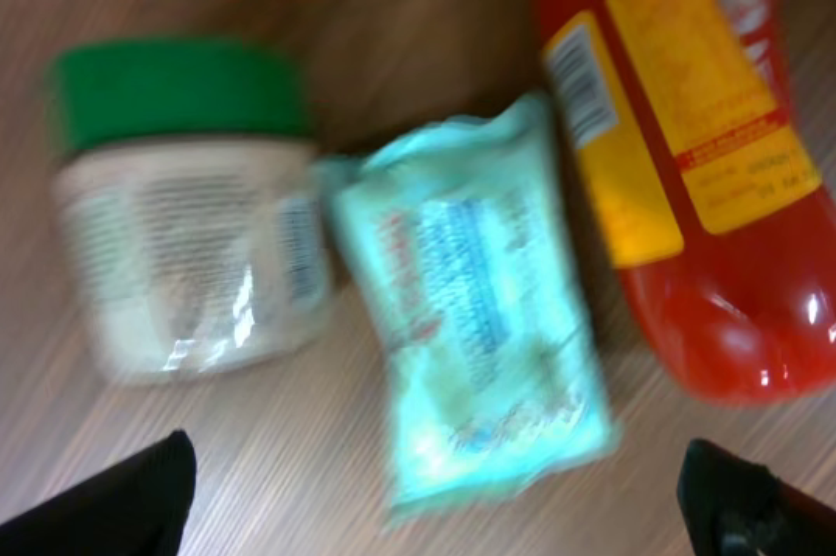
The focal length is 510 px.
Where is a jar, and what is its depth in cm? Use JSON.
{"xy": [187, 196], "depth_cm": 12.2}
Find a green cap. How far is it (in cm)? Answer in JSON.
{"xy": [142, 87], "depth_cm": 12.2}
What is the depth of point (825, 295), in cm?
14.0
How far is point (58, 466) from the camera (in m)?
0.204
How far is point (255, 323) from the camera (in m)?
0.130
